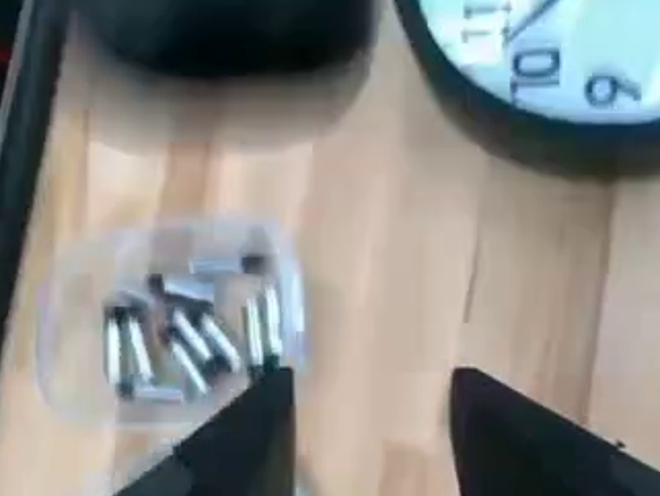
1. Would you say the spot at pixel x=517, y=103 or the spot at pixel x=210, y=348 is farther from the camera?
The spot at pixel x=210, y=348.
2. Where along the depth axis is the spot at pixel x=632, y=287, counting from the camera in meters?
Roughly 0.301 meters.
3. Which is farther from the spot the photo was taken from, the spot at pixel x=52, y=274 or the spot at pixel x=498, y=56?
The spot at pixel x=52, y=274.
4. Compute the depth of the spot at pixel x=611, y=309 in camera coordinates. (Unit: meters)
Roughly 0.302 meters.
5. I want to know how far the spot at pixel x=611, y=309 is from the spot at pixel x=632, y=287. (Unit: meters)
Roughly 0.013 meters.
